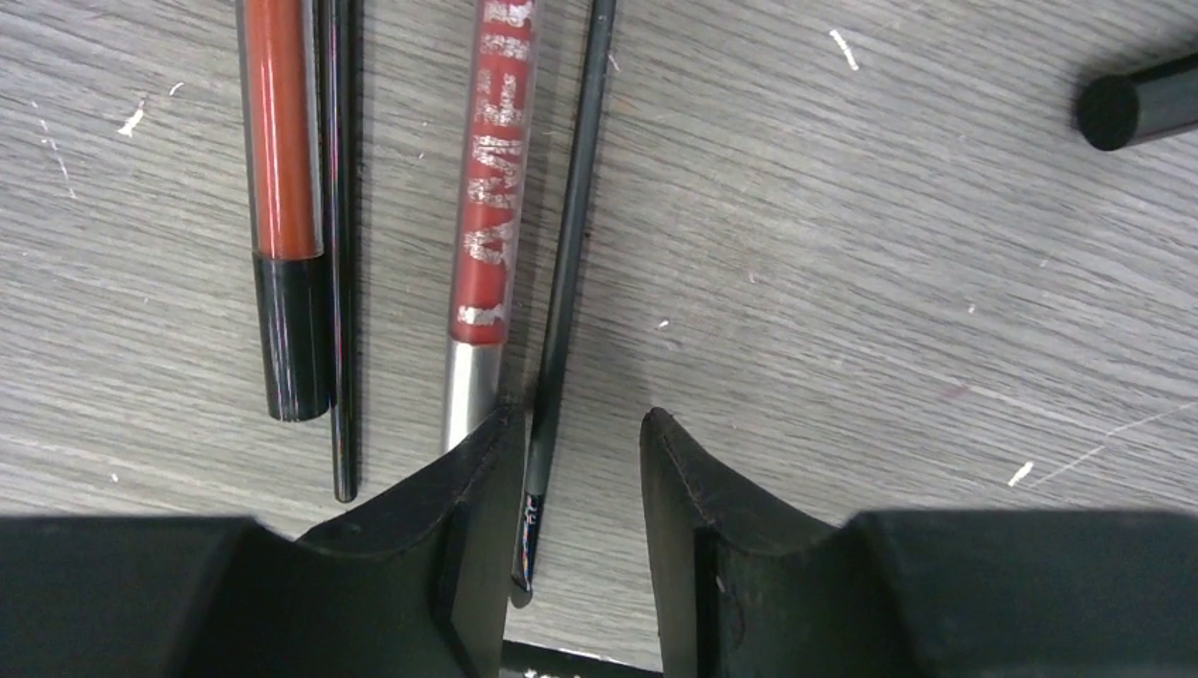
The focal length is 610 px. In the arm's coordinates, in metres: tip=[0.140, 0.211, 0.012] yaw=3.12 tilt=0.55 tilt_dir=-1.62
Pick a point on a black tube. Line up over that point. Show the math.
Black tube: pixel (1137, 106)
Where the gripper would land: (579, 410)
Gap right in the image ≈ 0.109 m
Gap up in the image ≈ 0.071 m
Image right, in the arm's axes = (cos(yaw), sin(yaw)) = (cos(3.12), sin(3.12)) = (-1.000, 0.022)
Image up, in the arm's axes = (-sin(yaw), cos(yaw)) = (-0.022, -1.000)
Move = gap right · image right + gap up · image up = 0.109 · (-1.000, 0.022) + 0.071 · (-0.022, -1.000) = (-0.111, -0.069) m
Goal = tip + move = (0.140, 0.211) + (-0.111, -0.069) = (0.029, 0.142) m
Distance to move = √((-0.111)² + (-0.069)²) = 0.131 m
Already lined up (within 0.02 m)? 0.131 ≥ 0.02, so no
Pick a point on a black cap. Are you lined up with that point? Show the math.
Black cap: pixel (294, 339)
Where the gripper would land: (579, 410)
Gap right in the image ≈ -0.063 m
Gap up in the image ≈ 0.023 m
Image right, in the arm's axes = (cos(yaw), sin(yaw)) = (cos(3.12), sin(3.12)) = (-1.000, 0.022)
Image up, in the arm's axes = (-sin(yaw), cos(yaw)) = (-0.022, -1.000)
Move = gap right · image right + gap up · image up = -0.063 · (-1.000, 0.022) + 0.023 · (-0.022, -1.000) = (0.062, -0.024) m
Goal = tip + move = (0.140, 0.211) + (0.062, -0.024) = (0.202, 0.187) m
Distance to move = √(0.062² + (-0.024)²) = 0.066 m
Lined up (within 0.02 m)? 0.066 ≥ 0.02, so no
